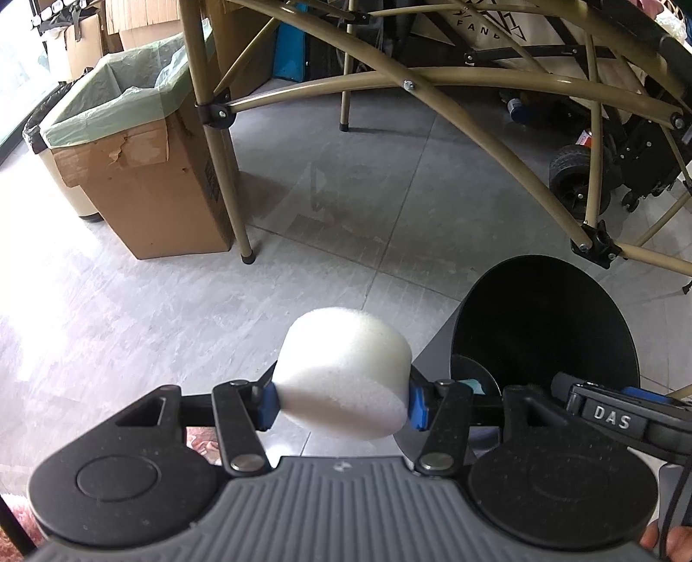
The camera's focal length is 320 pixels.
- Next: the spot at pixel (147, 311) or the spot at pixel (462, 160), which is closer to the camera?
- The spot at pixel (147, 311)
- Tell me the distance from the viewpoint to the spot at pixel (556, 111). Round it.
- Approximately 33 in
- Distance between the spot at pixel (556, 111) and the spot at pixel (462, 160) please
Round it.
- Approximately 22 in
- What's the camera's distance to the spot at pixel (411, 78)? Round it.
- Approximately 7 in
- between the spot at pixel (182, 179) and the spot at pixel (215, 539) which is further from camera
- The spot at pixel (182, 179)
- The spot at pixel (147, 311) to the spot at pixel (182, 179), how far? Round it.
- Approximately 10 in
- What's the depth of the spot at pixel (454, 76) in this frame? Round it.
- Approximately 7 in
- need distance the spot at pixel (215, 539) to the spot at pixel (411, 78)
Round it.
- Approximately 10 in
